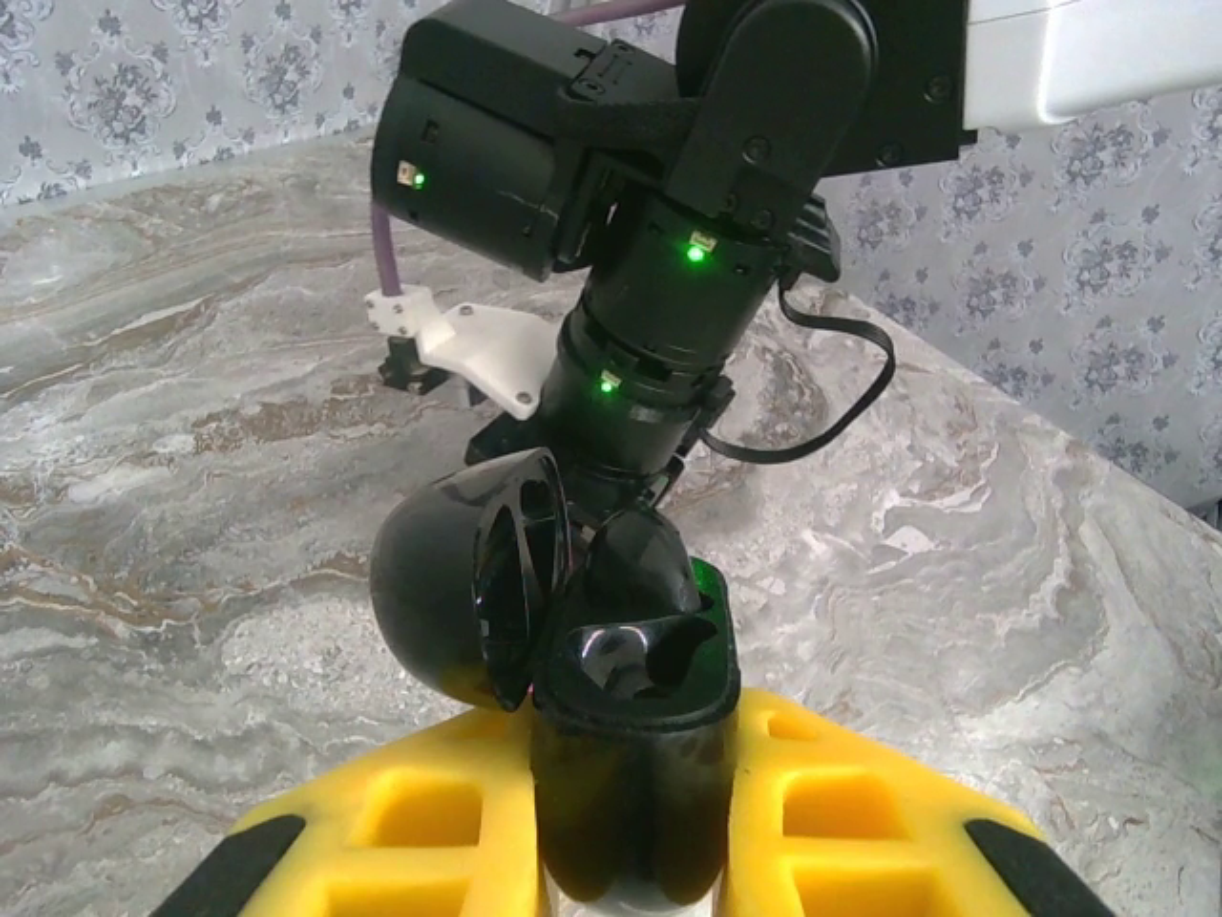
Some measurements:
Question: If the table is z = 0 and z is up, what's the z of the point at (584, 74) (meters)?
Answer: 0.222 meters

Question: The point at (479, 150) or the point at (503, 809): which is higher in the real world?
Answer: the point at (503, 809)

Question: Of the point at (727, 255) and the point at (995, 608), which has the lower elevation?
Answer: the point at (995, 608)

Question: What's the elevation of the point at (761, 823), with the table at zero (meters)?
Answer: 0.241 meters

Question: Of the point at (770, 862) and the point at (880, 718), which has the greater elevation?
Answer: the point at (770, 862)

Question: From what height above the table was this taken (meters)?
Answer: 0.302 meters

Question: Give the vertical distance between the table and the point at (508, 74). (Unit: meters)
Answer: 0.218 meters

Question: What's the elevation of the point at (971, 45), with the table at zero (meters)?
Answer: 0.268 meters

